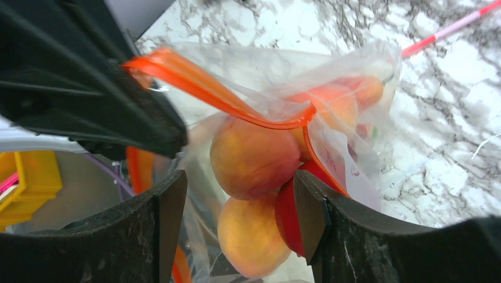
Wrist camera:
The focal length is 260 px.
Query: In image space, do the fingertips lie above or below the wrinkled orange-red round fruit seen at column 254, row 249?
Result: above
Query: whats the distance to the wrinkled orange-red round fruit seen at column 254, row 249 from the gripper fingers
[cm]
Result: 9.0
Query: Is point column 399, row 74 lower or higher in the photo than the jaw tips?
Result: higher
